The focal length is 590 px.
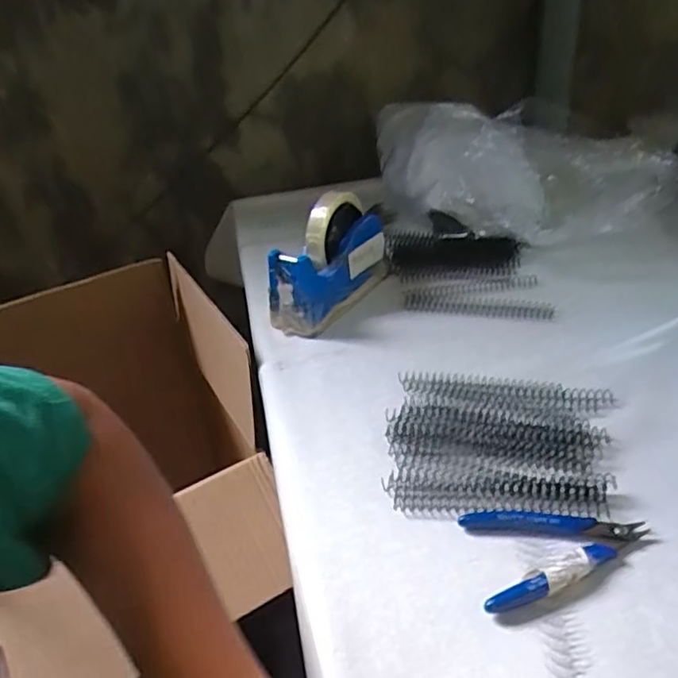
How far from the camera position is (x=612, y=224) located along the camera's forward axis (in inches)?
25.32

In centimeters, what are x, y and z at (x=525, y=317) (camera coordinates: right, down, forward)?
(19.7, -2.2, 61.8)

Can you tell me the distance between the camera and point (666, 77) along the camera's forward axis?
1.122 m

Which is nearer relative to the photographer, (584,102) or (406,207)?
(406,207)

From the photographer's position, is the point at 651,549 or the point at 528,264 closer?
the point at 651,549

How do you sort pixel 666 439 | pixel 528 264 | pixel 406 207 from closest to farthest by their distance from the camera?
pixel 666 439
pixel 528 264
pixel 406 207

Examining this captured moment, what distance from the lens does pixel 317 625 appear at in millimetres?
366

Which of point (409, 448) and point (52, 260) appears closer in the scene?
point (409, 448)

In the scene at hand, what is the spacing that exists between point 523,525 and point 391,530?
91mm

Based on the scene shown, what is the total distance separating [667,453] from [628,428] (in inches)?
1.32

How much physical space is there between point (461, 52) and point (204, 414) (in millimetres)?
755

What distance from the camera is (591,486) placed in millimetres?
425

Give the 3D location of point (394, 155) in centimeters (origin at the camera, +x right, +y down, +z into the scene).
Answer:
(7.9, -25.9, 82.6)

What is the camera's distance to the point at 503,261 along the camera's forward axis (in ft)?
2.315

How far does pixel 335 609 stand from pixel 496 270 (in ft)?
1.487

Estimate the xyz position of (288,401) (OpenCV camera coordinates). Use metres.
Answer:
(-0.047, 0.058, 0.547)

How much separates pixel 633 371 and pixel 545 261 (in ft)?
0.682

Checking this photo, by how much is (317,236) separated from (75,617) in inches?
17.09

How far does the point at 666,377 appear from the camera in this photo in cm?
52.5

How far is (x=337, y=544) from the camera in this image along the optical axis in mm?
406

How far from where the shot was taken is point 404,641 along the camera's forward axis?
346 mm

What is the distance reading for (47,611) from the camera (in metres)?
0.533

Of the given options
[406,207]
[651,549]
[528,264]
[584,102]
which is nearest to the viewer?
[651,549]
